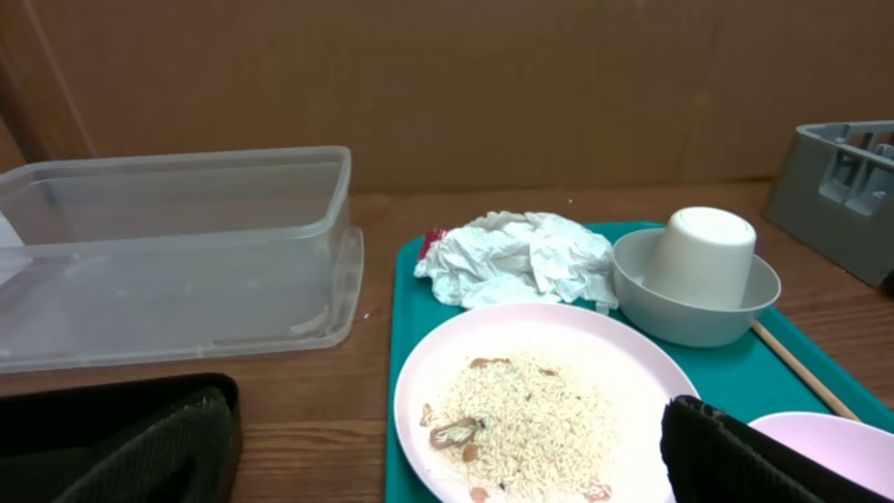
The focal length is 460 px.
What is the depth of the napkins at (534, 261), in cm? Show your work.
Real span ≈ 16.4 cm
Edges: (423, 257), (611, 264)
Span in pixels = √((611 - 423)² + (264 - 257)²) = 188 px
Depth = focal length · real span / span in pixels = 460 · 16.4 / 188 = 40.1 cm
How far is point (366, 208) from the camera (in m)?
0.58
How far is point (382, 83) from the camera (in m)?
0.55
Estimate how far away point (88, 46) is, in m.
0.52
